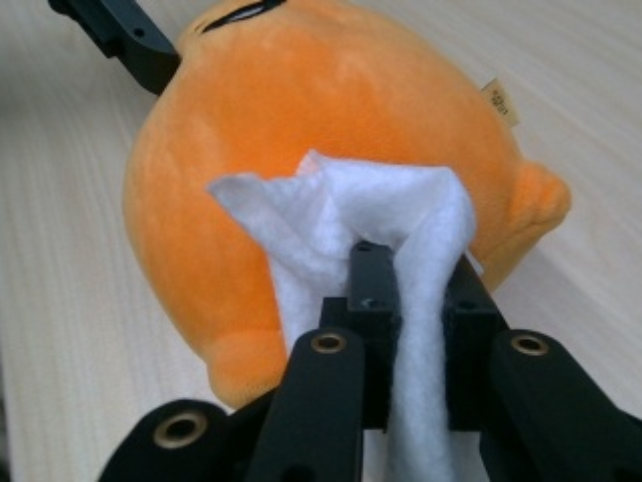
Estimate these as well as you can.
> Range to point x=73, y=362?
19 centimeters
> What's the depth to the white wipe seen at x=376, y=215?
10 centimeters
> farther from camera: point x=167, y=223 than point x=1, y=260?
no
> Give the depth of point x=348, y=197 relative to the camera.
10 centimeters
> Depth of point x=446, y=280 from the viewer?
8 centimeters
> Compute the depth of point x=115, y=380 in camera coordinates.
18 centimeters
> Estimate how far from the lens point x=394, y=428 is.
7 centimeters
> How far apart, point to point, are point x=1, y=260 and the white wipe seen at x=376, y=215?
21 centimeters
